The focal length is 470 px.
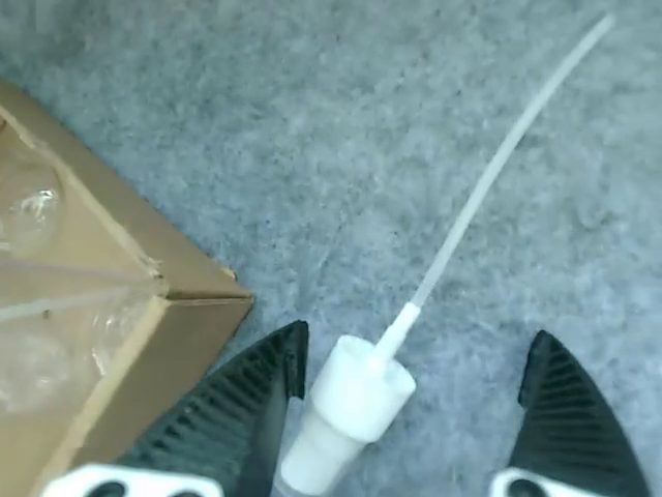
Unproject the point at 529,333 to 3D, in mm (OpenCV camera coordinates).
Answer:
(47, 21, 118)

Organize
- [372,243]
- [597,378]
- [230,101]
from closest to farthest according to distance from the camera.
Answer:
[597,378]
[372,243]
[230,101]

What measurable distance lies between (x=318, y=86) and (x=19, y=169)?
0.447ft

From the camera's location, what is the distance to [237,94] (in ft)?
0.53

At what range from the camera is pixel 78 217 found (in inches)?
7.07

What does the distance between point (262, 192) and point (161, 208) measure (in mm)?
41

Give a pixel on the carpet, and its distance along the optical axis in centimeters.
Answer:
(311, 124), 14.8 centimeters

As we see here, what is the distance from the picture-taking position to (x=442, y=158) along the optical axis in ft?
0.43

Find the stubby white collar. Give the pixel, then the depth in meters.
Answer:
[364,384], 0.107 meters

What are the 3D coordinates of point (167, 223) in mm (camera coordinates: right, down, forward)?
(-60, -9, 160)

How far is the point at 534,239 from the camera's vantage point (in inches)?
4.73

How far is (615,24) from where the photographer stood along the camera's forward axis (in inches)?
4.65

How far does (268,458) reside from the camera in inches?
3.53

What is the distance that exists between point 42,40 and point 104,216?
5.31 inches

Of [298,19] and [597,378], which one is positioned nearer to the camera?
[597,378]

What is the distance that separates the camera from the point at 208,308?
124mm

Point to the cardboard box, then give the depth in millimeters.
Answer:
(128, 344), 111 millimeters

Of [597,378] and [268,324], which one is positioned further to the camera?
[268,324]

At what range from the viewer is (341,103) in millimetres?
145
